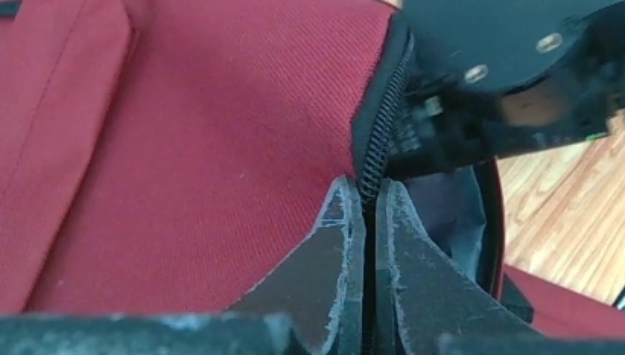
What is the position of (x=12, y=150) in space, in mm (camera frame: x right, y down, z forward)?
(-151, -15, 349)

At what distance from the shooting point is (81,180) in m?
0.34

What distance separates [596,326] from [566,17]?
0.27m

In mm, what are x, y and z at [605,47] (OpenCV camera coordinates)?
(86, -38, 184)

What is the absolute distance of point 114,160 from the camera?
0.34 meters

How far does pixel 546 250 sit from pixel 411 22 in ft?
0.85

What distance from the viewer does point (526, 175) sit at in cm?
41.0

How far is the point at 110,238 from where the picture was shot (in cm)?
33.6

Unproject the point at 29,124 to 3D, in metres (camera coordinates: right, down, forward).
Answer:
(-0.144, -0.028, 0.350)

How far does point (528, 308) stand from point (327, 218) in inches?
11.14

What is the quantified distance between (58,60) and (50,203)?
0.08 m

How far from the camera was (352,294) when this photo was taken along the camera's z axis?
3.42 inches

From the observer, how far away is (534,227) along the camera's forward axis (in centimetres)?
39.9

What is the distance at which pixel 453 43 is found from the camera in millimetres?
177

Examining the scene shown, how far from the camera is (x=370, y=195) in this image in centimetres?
13.2

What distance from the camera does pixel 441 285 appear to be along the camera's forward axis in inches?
3.44

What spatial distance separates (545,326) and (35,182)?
28.5cm
